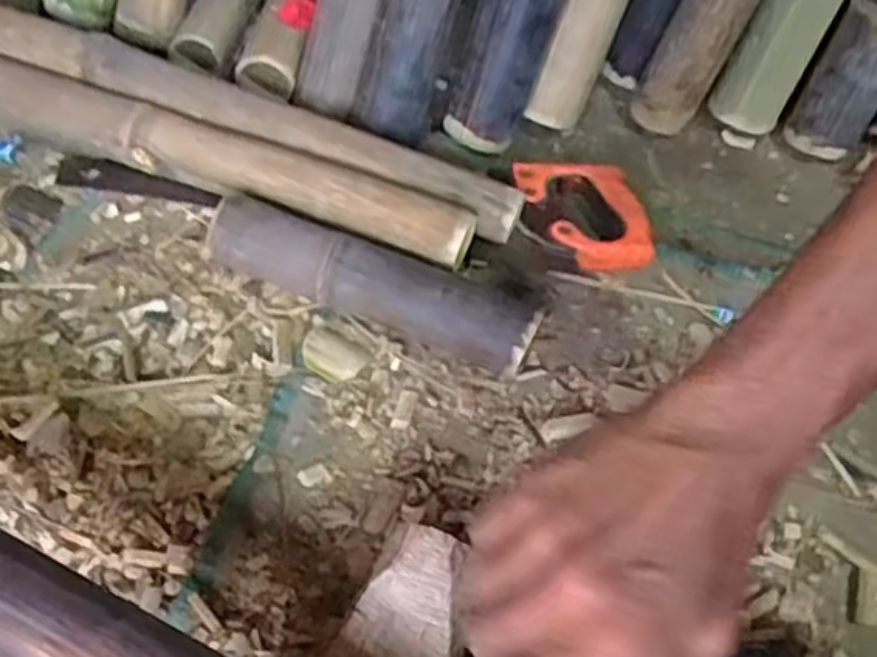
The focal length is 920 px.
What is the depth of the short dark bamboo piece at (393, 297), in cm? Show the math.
Opposite edges: (209, 227), (531, 343)
Real span ≈ 26.7 cm
Apparent span = √((531 - 209)² + (343 - 227)²) = 342 px
Distance from the camera = focal length × real span / apparent span = 920 × 26.7 / 342 = 71.8 cm
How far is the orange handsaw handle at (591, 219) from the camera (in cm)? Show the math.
Opposite edges: (519, 221), (650, 221)
Real span ≈ 11.4 cm
Apparent span = 650 - 519 = 131 px
Distance from the camera = focal length × real span / apparent span = 920 × 11.4 / 131 = 80.1 cm
